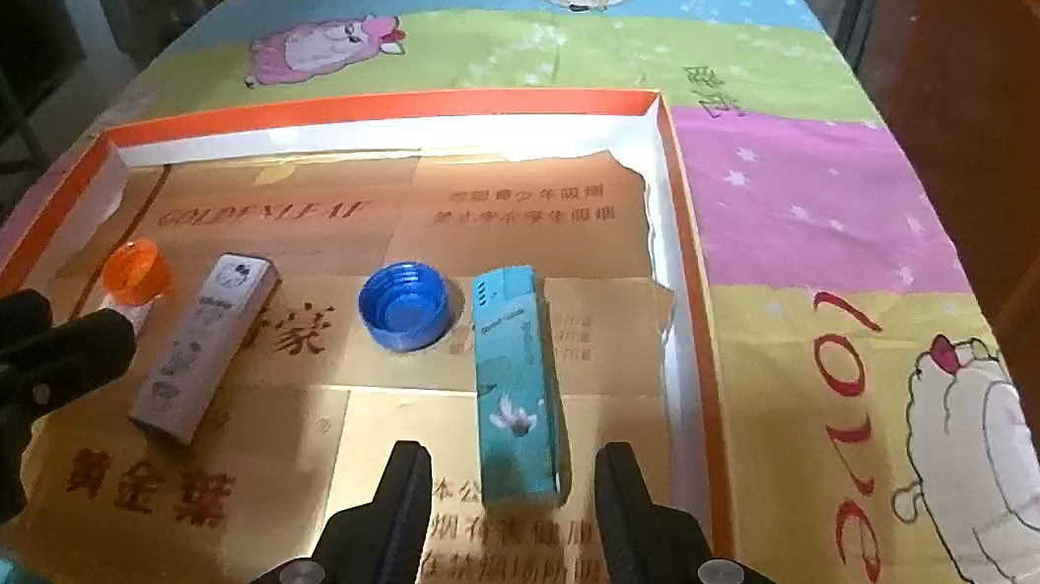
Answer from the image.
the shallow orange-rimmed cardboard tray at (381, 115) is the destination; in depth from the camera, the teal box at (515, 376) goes farther
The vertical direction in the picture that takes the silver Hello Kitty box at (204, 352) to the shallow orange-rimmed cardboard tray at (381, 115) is up.
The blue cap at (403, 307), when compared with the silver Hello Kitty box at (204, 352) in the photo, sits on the right.
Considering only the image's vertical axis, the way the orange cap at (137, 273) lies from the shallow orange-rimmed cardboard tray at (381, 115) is down.
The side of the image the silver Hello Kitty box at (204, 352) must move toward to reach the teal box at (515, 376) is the right.
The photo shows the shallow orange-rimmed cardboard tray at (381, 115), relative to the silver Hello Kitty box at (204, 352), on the right.
